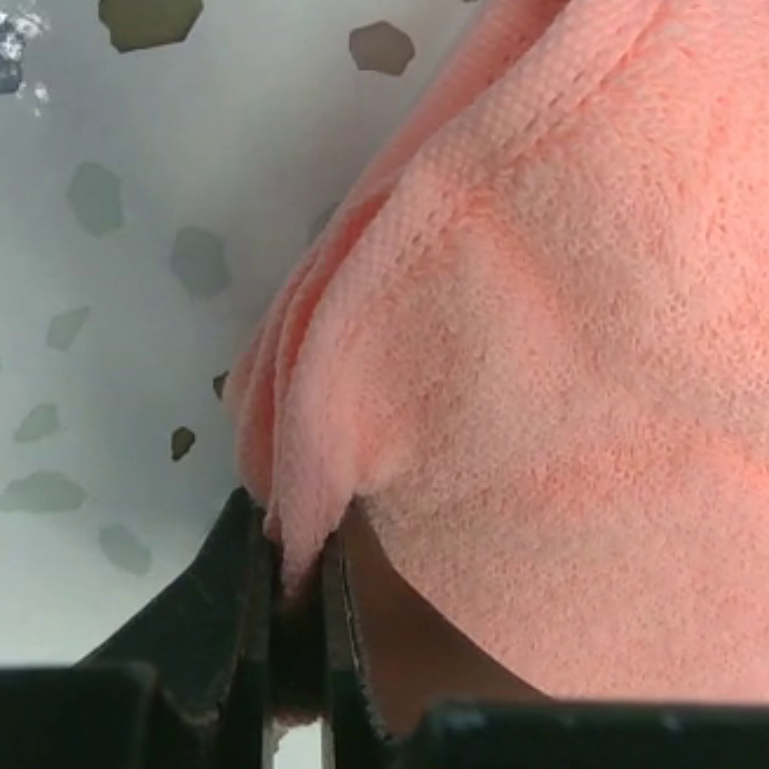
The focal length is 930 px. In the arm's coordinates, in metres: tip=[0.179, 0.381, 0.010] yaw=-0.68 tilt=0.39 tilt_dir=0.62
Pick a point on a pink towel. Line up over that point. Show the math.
Pink towel: pixel (655, 348)
Going straight down, the gripper lands at: (296, 502)
Gap right in the image ≈ 0.049 m
Gap up in the image ≈ 0.032 m
Image right, in the arm's axes = (cos(yaw), sin(yaw)) = (cos(-0.68), sin(-0.68)) = (0.778, -0.629)
Image up, in the arm's axes = (-sin(yaw), cos(yaw)) = (0.629, 0.778)
Move = gap right * image right + gap up * image up = 0.049 * (0.778, -0.629) + 0.032 * (0.629, 0.778) = (0.058, -0.006) m
Goal = tip + move = (0.179, 0.381) + (0.058, -0.006) = (0.237, 0.375) m
Distance to move = sqrt(0.058^2 + (-0.006)^2) = 0.058 m
Lined up before moving (within 0.02 m)? 0.058 >= 0.02, so no
